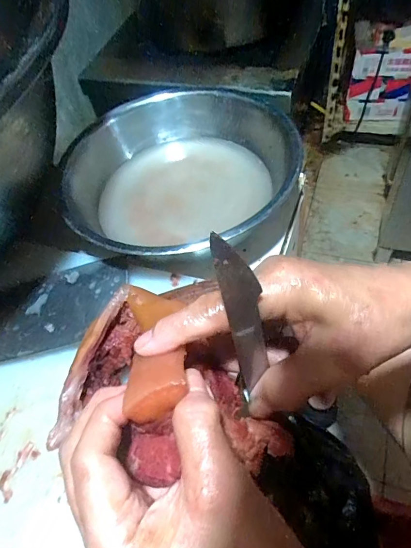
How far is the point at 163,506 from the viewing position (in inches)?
6.39

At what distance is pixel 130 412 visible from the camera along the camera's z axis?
183 millimetres

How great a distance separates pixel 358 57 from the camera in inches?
52.51

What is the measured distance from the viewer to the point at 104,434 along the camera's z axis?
0.18 m

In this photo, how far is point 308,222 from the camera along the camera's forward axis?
1.35 meters

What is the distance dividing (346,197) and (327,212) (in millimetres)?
118

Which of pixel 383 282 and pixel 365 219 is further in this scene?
pixel 365 219

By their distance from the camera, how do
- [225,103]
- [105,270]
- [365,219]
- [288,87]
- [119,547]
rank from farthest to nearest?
[365,219]
[288,87]
[225,103]
[105,270]
[119,547]

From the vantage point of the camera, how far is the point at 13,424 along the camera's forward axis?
356 millimetres

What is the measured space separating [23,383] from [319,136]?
1.57 m

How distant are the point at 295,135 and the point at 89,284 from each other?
0.29 m

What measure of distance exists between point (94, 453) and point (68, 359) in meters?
0.23

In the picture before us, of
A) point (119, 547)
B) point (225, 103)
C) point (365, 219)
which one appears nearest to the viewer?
point (119, 547)

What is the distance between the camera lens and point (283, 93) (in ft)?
3.57

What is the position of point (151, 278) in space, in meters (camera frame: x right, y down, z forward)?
(-0.058, 0.004, 0.423)

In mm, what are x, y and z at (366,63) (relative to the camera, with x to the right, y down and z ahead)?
(558, -729, 1341)

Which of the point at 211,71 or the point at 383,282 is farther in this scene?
the point at 211,71

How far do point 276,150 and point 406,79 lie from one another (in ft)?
3.96

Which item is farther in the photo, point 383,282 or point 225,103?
point 225,103

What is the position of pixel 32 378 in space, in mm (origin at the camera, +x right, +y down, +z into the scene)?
(-168, 101, 376)

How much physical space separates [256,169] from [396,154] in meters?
1.19

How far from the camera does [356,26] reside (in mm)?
1288

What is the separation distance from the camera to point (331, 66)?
137.6 cm
